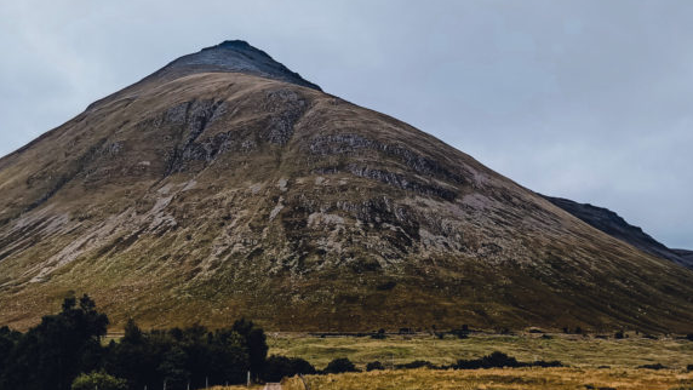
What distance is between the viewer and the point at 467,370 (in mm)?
76735

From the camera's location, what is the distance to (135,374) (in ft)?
260

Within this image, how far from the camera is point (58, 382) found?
77.9 metres

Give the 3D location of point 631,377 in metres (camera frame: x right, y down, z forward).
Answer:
(31.10, 20.19, 62.57)

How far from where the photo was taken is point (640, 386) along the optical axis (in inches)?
1928

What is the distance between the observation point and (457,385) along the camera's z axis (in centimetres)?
5628

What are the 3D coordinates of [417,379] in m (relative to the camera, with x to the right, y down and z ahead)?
(7.94, 21.20, 64.44)

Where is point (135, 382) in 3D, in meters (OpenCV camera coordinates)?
(-29.55, 26.41, 78.61)

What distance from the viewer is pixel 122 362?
3086 inches

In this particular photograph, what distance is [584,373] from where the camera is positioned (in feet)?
220

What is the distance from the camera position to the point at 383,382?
6416 centimetres

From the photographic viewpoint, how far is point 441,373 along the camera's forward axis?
70057mm
